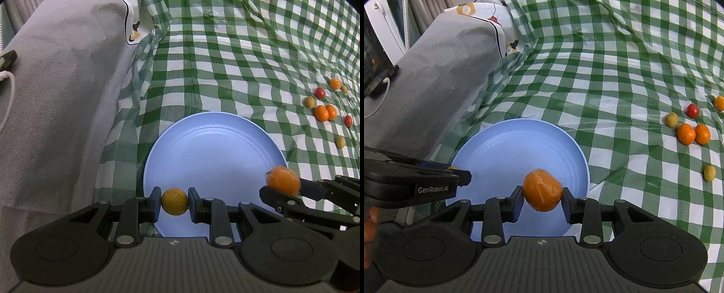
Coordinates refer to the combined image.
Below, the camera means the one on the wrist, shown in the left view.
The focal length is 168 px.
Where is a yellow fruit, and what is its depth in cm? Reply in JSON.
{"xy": [175, 201], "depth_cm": 12.6}
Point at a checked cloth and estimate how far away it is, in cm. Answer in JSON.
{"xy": [225, 68], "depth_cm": 30.6}
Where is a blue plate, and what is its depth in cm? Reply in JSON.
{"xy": [214, 146], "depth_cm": 22.7}
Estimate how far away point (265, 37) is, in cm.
33.5
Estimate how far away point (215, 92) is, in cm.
25.9
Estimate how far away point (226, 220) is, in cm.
7.4
